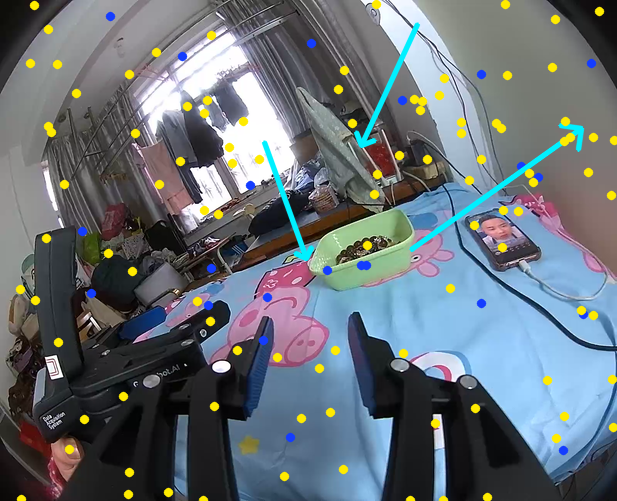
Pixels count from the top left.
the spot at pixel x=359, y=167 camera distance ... 57.0 centimetres
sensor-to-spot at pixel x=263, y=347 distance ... 10.0 centimetres
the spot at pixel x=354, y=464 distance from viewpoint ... 14.2 centimetres
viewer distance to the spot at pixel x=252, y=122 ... 187.6 centimetres
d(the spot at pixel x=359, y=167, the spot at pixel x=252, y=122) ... 180.9 centimetres
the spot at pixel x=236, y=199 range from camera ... 215.7 centimetres
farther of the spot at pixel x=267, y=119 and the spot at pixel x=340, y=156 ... The spot at pixel x=267, y=119
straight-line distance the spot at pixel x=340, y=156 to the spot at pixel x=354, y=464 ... 65.3 centimetres
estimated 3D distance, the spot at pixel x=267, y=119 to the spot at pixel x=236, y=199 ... 82.9 centimetres
